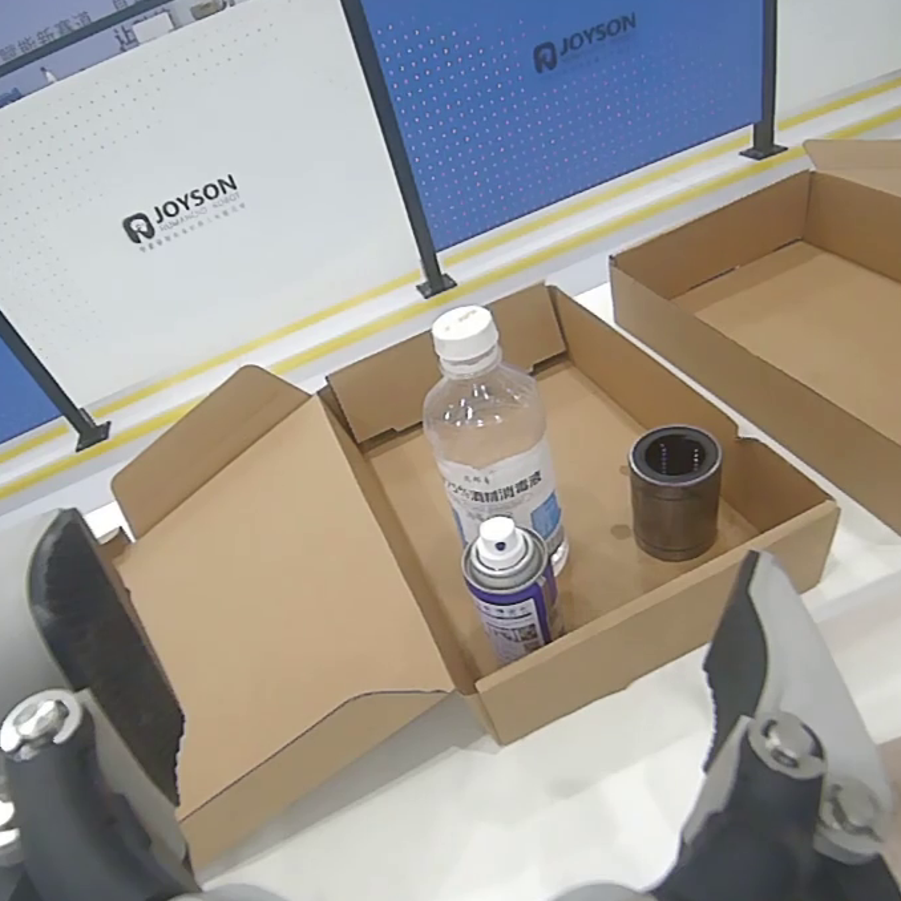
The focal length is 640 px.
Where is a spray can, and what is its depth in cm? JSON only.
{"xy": [510, 577], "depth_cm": 30.3}
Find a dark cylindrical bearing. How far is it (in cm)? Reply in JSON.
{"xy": [675, 464], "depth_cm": 38.0}
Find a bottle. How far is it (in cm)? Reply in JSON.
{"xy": [487, 425], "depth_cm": 32.0}
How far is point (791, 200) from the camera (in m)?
0.56
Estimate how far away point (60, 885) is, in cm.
6.7
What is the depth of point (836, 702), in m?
0.09
